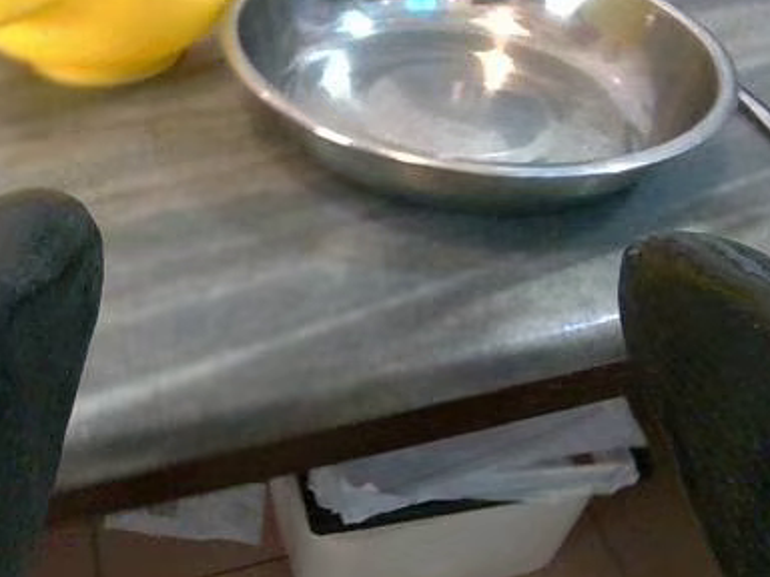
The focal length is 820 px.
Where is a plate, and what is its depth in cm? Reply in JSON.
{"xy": [476, 75], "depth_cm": 30.1}
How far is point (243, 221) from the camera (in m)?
0.235
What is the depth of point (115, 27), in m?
0.255
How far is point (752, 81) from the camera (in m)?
0.318
